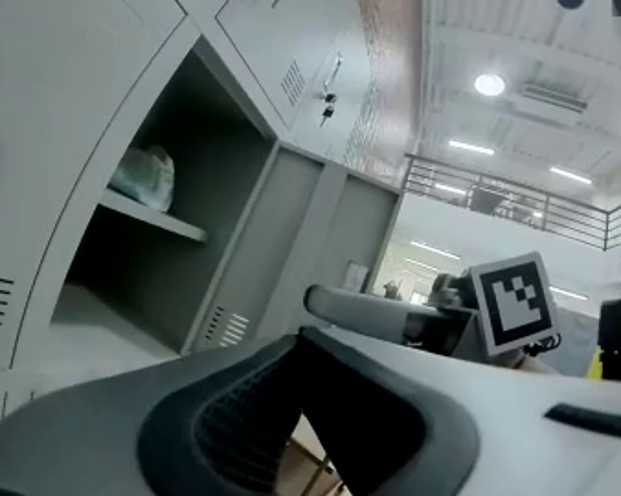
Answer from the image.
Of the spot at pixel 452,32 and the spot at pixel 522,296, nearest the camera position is the spot at pixel 522,296.
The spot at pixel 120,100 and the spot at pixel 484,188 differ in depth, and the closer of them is the spot at pixel 120,100.
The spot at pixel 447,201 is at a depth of 16.4 ft.
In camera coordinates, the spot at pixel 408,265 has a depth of 17.5 ft.
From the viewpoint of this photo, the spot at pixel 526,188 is 15.7 ft away.
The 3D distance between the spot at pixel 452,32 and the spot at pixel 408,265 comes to 14.2 ft.
